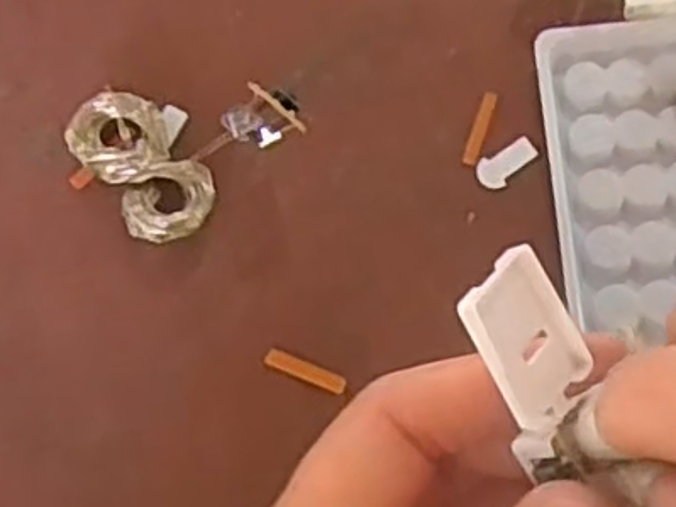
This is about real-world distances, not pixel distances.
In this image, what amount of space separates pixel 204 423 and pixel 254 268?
0.04 metres

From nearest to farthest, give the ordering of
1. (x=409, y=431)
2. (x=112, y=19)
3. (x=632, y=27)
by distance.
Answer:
(x=409, y=431) < (x=632, y=27) < (x=112, y=19)

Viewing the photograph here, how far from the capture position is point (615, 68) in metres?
0.27

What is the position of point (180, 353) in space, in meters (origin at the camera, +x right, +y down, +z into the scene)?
(-0.040, 0.026, 0.279)

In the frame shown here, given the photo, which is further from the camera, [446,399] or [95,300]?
[95,300]

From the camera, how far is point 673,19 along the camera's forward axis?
276 mm

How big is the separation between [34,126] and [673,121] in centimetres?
17.8

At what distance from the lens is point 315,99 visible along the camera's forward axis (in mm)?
289

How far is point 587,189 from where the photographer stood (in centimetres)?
26.7

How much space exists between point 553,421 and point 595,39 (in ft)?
0.45

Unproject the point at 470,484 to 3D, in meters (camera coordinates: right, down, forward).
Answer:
(0.027, 0.046, 0.209)

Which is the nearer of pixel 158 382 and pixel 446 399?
pixel 446 399

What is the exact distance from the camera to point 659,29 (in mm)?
276

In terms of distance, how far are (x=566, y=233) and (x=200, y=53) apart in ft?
0.39

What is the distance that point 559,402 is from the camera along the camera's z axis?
0.18 m

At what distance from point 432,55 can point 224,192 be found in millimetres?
69

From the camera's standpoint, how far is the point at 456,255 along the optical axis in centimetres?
27.5

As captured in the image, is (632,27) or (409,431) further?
(632,27)

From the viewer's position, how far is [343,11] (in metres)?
0.30

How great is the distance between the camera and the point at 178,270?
0.930 feet

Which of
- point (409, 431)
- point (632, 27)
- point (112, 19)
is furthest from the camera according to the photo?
point (112, 19)

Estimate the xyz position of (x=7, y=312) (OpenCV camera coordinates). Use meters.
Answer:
(-0.086, 0.015, 0.290)

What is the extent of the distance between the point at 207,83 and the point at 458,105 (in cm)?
7.2
